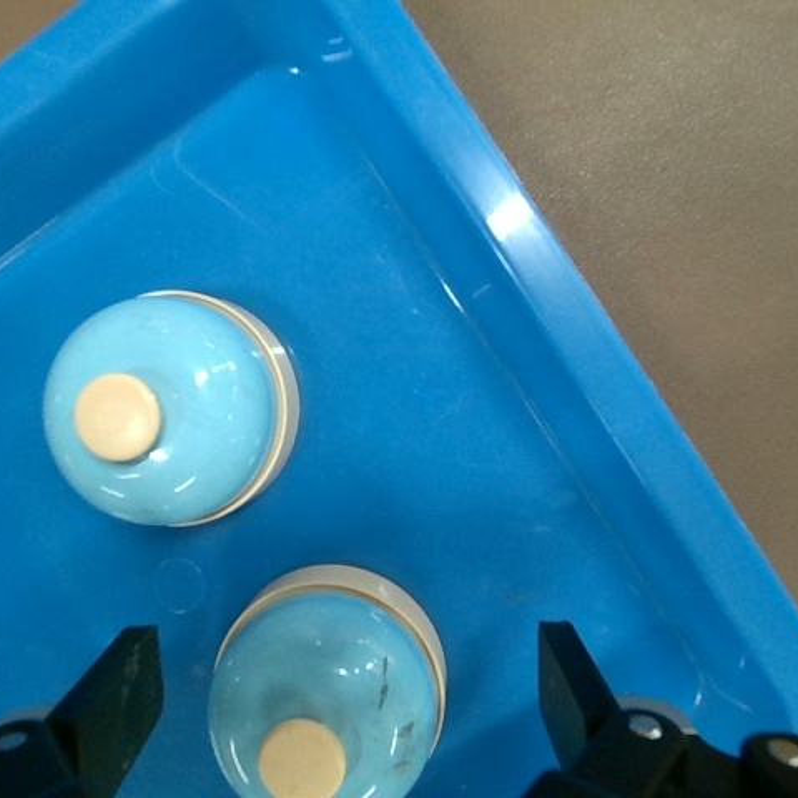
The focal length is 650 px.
Q: If you kept only the pixel columns with index above width / 2, would the part of the blue tray located at column 275, row 157 still be visible?
A: no
Q: Which side of centre, right or left, is the only one the cream button located at column 115, row 411 is present in?
A: left
